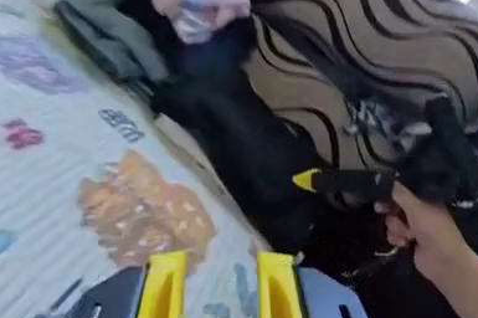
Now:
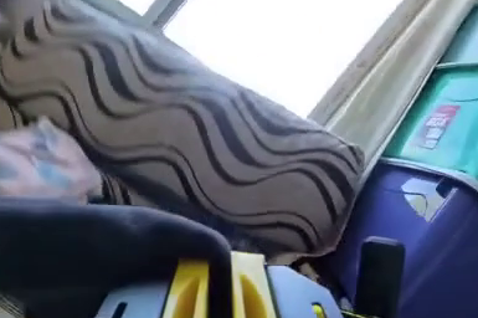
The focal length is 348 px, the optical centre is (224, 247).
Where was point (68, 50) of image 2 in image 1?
out of view
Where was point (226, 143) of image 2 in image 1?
out of view
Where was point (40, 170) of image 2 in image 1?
out of view
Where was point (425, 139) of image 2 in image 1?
out of view
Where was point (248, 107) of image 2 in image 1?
out of view
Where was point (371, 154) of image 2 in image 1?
out of view
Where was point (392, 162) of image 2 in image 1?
out of view
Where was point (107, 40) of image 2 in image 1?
out of view
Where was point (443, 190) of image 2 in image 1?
out of view
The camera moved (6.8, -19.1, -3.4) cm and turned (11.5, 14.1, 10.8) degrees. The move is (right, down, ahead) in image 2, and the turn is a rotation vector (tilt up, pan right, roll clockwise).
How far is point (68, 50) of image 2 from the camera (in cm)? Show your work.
Same point in image 1: out of view, so can't triangulate
Depth ≈ 70.5 cm
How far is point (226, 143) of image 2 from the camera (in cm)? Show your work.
Same point in image 1: out of view, so can't triangulate
Depth ≈ 72.1 cm
